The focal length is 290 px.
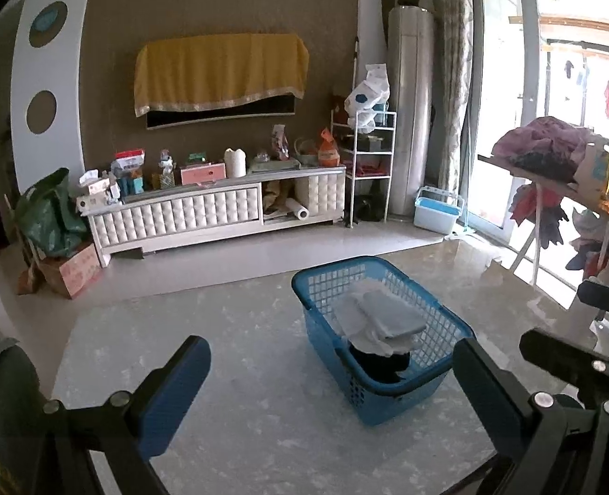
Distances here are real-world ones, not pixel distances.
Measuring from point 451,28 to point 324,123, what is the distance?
3.920 ft

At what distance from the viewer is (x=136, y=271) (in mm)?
1418

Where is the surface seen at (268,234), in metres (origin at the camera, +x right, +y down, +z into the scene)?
(-0.230, -0.081, 1.810)

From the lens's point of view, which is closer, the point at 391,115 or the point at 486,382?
the point at 486,382

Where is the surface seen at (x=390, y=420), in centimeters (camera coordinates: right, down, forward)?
(11.6, 24.2, 33.6)

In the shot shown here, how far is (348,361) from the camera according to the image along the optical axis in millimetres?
295

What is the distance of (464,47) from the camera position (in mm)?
1361

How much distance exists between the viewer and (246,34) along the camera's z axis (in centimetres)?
141.9

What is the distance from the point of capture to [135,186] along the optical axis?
54.11 inches

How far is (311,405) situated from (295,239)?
4.663 feet

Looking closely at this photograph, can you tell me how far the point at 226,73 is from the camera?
58.79 inches

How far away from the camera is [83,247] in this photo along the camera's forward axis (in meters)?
1.269

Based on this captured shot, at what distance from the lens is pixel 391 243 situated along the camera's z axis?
5.672 ft

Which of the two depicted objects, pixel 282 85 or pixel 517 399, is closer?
pixel 517 399

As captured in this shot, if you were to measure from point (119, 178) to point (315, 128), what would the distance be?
1.306m

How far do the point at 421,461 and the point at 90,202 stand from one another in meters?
1.740

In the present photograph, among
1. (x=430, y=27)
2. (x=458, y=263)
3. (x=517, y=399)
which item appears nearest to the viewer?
(x=517, y=399)

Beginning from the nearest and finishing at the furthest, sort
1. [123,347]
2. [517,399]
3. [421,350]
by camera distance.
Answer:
[517,399]
[421,350]
[123,347]

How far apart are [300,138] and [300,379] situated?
5.632 ft

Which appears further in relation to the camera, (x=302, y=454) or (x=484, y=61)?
(x=484, y=61)

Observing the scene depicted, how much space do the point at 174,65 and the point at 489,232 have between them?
2.411m

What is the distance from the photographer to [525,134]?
649mm

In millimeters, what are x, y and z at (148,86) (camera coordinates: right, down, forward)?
(-962, -969, 1350)
